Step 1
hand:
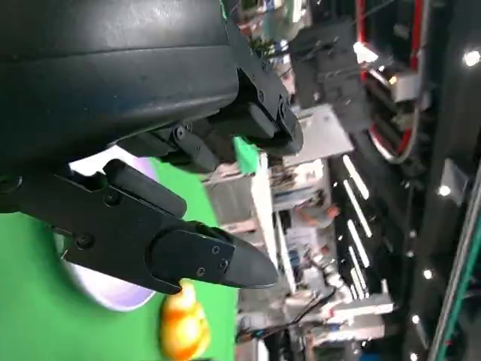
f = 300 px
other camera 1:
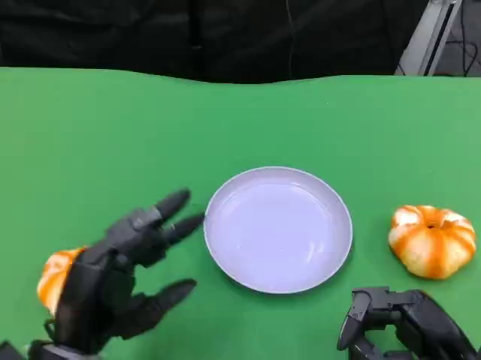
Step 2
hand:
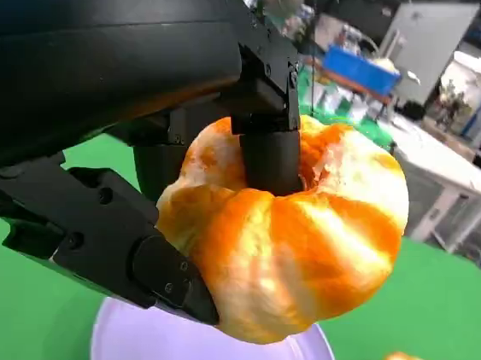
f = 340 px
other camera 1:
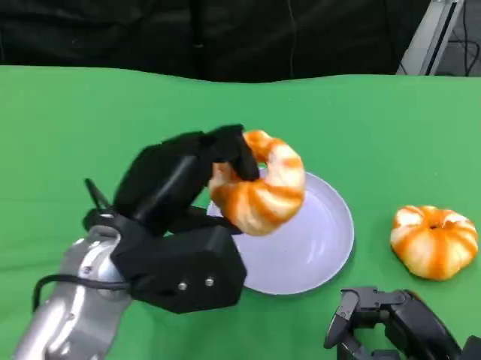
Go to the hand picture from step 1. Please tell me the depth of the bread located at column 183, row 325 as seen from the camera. Approximately 39 cm.
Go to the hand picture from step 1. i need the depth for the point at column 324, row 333 Approximately 301 cm.
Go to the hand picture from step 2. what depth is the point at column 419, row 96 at Approximately 123 cm.
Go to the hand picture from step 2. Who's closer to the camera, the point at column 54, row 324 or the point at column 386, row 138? The point at column 54, row 324.
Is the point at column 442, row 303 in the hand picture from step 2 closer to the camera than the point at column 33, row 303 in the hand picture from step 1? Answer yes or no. No.
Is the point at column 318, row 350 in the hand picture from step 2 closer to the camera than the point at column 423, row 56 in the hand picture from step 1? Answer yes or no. Yes.
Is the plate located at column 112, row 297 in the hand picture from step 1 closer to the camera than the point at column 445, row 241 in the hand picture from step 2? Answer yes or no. Yes.
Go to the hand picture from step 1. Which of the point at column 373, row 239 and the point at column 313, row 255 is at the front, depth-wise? The point at column 313, row 255.
